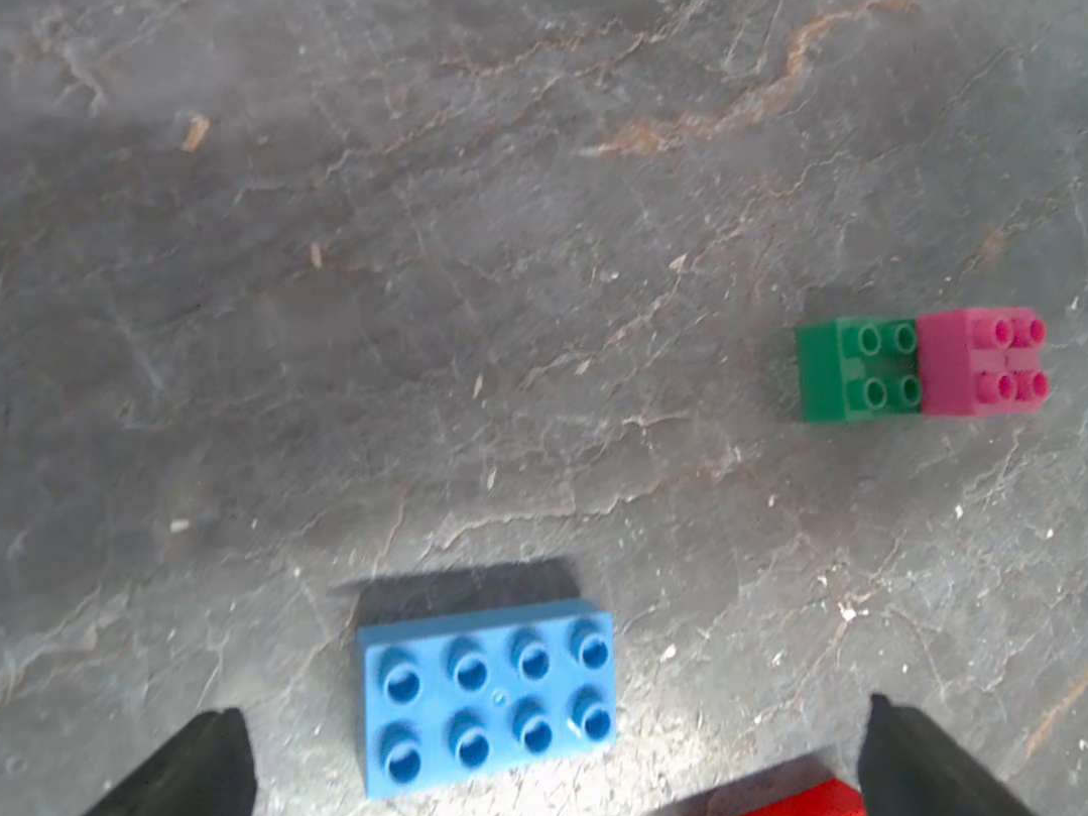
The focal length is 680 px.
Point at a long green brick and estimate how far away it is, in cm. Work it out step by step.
Position in the image: (854, 352)
Endpoints: (799, 374), (916, 364)
Span in the image = √((916 - 799)² + (374 - 364)²) = 117 px
Physical span ≈ 3.9 cm
Depth = focal length × physical span / span in the image = 680 × 3.9 / 117 = 22.7 cm
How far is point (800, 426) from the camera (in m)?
0.232
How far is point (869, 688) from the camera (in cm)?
23.3
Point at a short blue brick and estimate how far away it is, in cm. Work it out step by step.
Position in the image: (485, 688)
Endpoints: (365, 714), (613, 679)
Span in the image = √((613 - 365)² + (714 - 679)²) = 250 px
Physical span ≈ 6.3 cm
Depth = focal length × physical span / span in the image = 680 × 6.3 / 250 = 17.1 cm
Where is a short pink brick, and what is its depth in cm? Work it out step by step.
Position in the image: (982, 373)
Endpoints: (919, 366), (1040, 358)
Span in the image = √((1040 - 919)² + (366 - 358)²) = 121 px
Physical span ≈ 3.8 cm
Depth = focal length × physical span / span in the image = 680 × 3.8 / 121 = 21.4 cm
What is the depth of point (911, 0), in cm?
27.2
